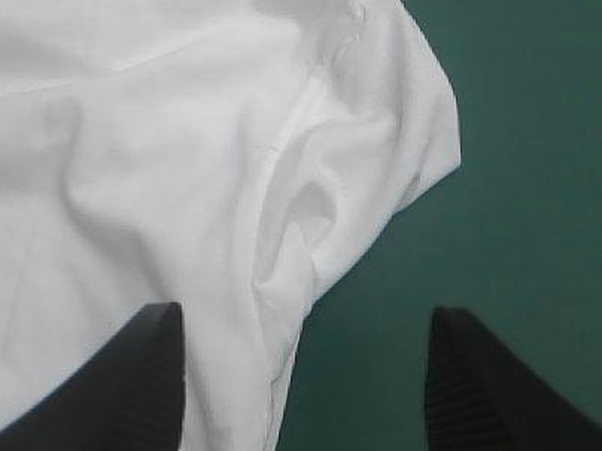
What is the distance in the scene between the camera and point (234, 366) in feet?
1.138

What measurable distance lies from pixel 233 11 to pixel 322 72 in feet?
0.182

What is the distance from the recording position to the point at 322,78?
36.2 centimetres

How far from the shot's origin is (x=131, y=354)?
0.100 meters

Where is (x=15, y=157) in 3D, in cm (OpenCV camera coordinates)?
(-13.8, -3.3, 35.6)

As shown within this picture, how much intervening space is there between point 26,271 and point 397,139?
0.188 metres

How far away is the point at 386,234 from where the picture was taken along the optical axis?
1.175ft

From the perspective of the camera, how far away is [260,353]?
1.139 feet

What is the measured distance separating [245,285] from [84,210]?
8.5 centimetres

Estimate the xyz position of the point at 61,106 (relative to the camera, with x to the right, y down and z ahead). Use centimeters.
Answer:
(-11.7, -5.8, 35.7)

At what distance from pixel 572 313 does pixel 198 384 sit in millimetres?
179

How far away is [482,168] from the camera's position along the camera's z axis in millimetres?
361

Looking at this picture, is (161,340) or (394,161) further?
(394,161)

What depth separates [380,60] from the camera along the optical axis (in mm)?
358

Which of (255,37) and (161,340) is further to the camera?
(255,37)

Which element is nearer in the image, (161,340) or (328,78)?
(161,340)

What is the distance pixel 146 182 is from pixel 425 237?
0.137 metres

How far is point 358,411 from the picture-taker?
351 millimetres

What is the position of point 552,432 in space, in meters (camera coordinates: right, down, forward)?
(0.028, 0.023, 0.084)

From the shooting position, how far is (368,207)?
35.0cm

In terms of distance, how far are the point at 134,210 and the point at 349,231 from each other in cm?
10.2
